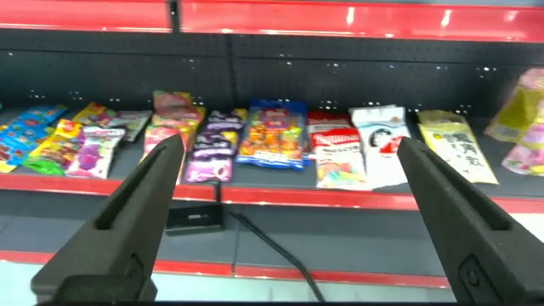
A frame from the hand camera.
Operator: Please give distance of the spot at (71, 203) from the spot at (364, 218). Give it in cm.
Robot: Roughly 115.4 cm.
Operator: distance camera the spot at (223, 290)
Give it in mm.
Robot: Roughly 956 mm.
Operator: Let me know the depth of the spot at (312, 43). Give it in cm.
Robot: It's 70.0 cm away.
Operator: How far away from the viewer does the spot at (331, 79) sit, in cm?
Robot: Looks like 76.5 cm.
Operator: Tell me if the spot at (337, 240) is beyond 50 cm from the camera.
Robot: Yes
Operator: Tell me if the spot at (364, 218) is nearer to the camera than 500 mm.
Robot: No
